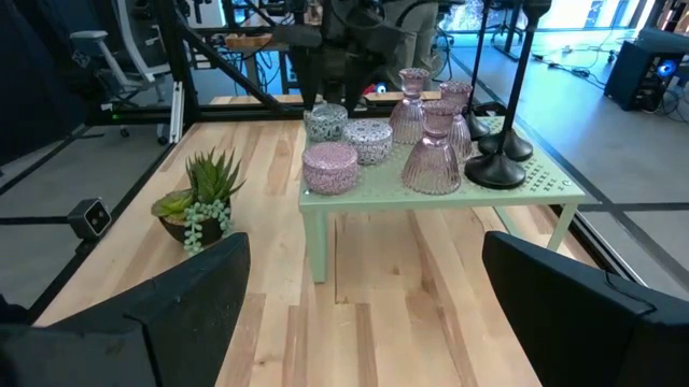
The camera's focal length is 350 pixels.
Looking at this photo, what's the depth of point (x=507, y=49)? Answer in a sentence. Looking through the camera, point (x=507, y=49) is about 13.1 ft away.
What's the z-distance of point (x=266, y=354) from the camera? Answer in a sentence. From the viewpoint of this photo, point (x=266, y=354) is 1.3 ft away.
Depth-wise, which is further back, point (x=531, y=334) or point (x=48, y=251)? Answer in a sentence. Of point (x=531, y=334) and point (x=48, y=251), the one sitting further away is point (x=48, y=251).
How far away does point (x=131, y=60) sit from the point where this was shot? Answer in a sentence. The picture puts point (x=131, y=60) at a depth of 7.9 ft.
